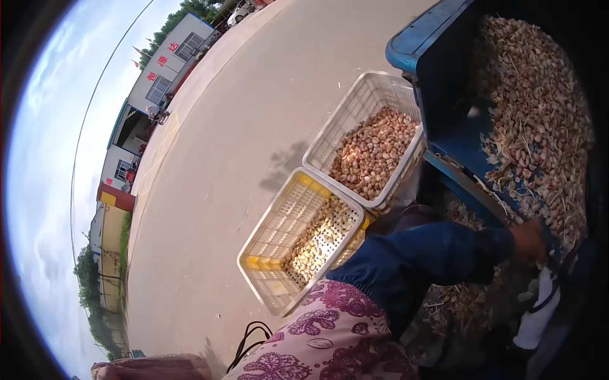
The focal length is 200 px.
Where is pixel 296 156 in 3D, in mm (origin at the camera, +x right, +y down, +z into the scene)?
(-56, -252, 1307)

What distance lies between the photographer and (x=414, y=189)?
54.5 cm

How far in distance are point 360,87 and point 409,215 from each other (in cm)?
67.2

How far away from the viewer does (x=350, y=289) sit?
17.2cm

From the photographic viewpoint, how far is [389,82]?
28.03 inches

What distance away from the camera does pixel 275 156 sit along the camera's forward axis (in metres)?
1.429

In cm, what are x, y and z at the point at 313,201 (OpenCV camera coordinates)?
(4.6, 3.7, 97.4)

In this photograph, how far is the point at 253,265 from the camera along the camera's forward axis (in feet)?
2.924

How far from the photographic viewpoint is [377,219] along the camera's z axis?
0.548m

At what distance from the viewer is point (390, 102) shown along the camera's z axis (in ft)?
2.803

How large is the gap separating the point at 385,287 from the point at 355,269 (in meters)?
0.040

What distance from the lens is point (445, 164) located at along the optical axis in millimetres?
401

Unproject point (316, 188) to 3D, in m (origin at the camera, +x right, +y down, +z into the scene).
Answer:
(0.059, -0.028, 0.951)

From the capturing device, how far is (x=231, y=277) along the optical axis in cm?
132.8

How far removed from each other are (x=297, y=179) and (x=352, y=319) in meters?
0.699
